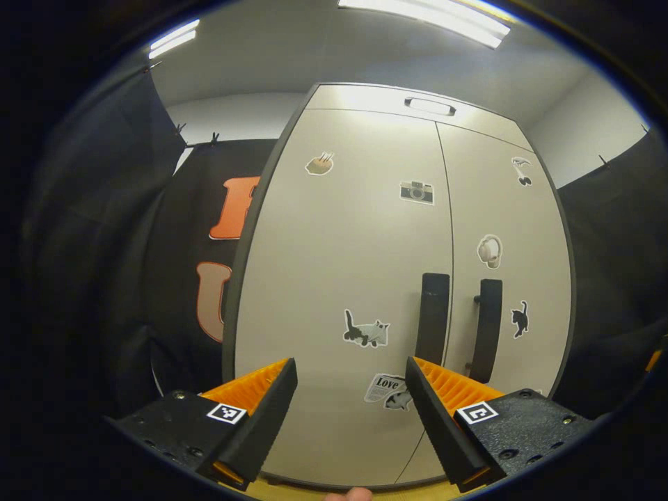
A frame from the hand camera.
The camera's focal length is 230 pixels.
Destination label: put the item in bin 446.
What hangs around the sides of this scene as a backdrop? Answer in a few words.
Black fabric curtains
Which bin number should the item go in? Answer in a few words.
Bin 446
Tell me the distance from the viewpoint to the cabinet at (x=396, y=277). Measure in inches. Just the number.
9.4
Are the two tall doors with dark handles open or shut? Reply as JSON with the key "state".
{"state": "shut"}
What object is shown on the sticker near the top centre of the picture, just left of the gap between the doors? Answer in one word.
Camera
